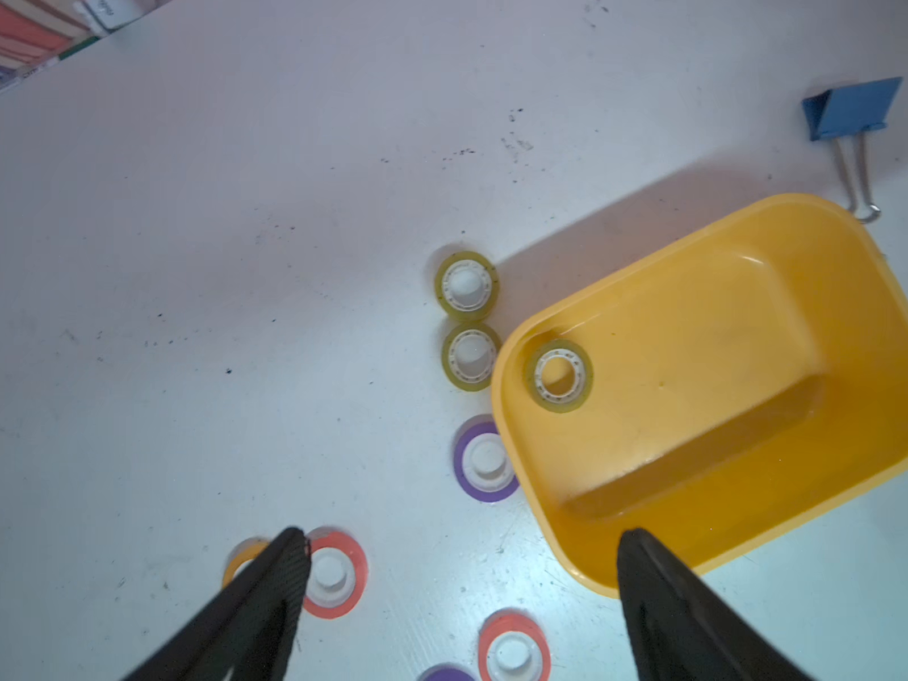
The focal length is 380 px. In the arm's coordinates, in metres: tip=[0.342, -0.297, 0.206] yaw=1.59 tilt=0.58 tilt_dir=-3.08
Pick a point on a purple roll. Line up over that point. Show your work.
Purple roll: pixel (483, 466)
Spot straight below the gripper: (466, 439)
Error right in the image ≈ 0.013 m
Error up in the image ≈ -0.019 m
Image right, in the arm's axes = (cos(yaw), sin(yaw)) = (cos(1.59), sin(1.59)) = (-0.019, 1.000)
Image up, in the arm's axes = (-sin(yaw), cos(yaw)) = (-1.000, -0.019)
Move = error right × image right + error up × image up = 0.013 × (-0.019, 1.000) + (-0.019) × (-1.000, -0.019) = (0.019, 0.013) m
New position = tip + move = (0.342, -0.297) + (0.019, 0.013) = (0.361, -0.284) m
Length of the move = √(0.019² + 0.013²) = 0.023 m
Lined up to begin with (within 0.02 m)? 0.023 ≥ 0.02, so no
